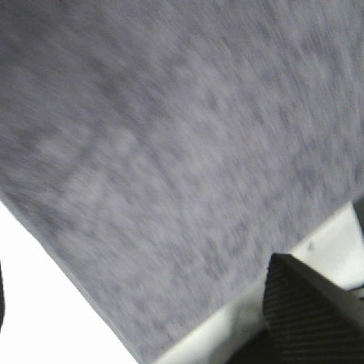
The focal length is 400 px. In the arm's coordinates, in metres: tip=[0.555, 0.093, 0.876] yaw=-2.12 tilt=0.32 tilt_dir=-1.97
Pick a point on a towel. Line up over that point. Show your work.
Towel: at (177, 162)
Spot straight below the gripper: (59, 159)
Gap right in the picture ≈ 0.082 m
Gap up in the picture ≈ -0.010 m
Picture right, in the arm's axes = (cos(yaw), sin(yaw)) = (cos(-2.12), sin(-2.12)) = (-0.522, -0.853)
Picture up, in the arm's axes = (-sin(yaw), cos(yaw)) = (0.853, -0.522)
Move = gap right · picture right + gap up · picture up = 0.082 · (-0.522, -0.853) + (-0.010) · (0.853, -0.522) = (-0.051, -0.065) m
Target = tip + move = (0.555, 0.093) + (-0.051, -0.065) = (0.504, 0.028) m
Length of the move = √((-0.051)² + (-0.065)²) = 0.083 m
Lined up to begin with (within 0.02 m)? 0.083 ≥ 0.02, so no
